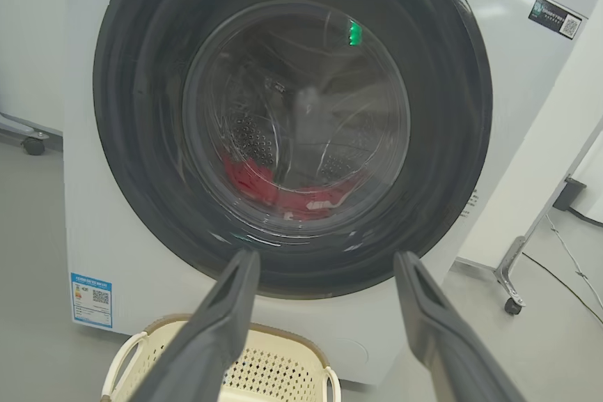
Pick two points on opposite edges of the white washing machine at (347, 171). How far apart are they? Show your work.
Physical size: about 56.9 cm
Edges: (65, 171), (503, 171)
Size in pixels = 503 - 65 = 438 px
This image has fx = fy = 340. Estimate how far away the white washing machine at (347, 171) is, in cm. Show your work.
Distance = focal length * physical size / size in pixels = 340 * 56.9 / 438 = 44.2 cm
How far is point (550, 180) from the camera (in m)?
1.058
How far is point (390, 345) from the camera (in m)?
0.615
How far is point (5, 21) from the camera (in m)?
0.808
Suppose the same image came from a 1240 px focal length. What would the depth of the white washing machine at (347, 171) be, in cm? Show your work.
Distance = focal length * physical size / size in pixels = 1240 * 56.9 / 438 = 161.1 cm
